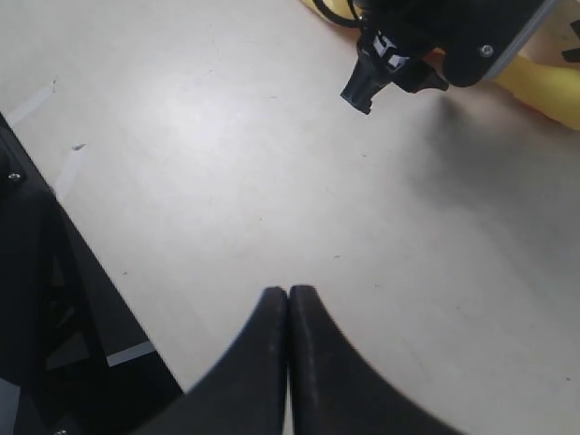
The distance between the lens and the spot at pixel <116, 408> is fifty-six centimetres.
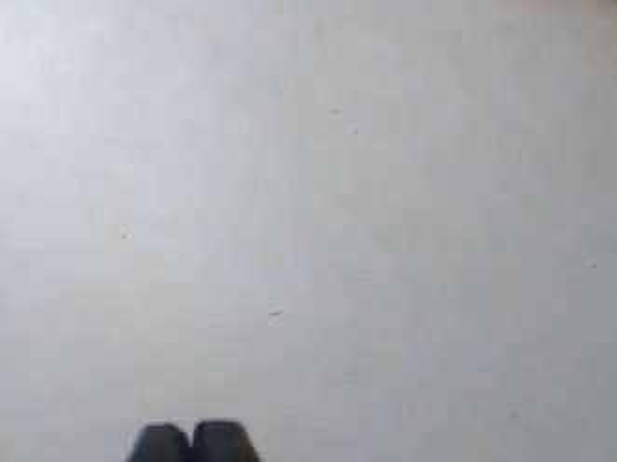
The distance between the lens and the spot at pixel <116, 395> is thirty-eight centimetres.
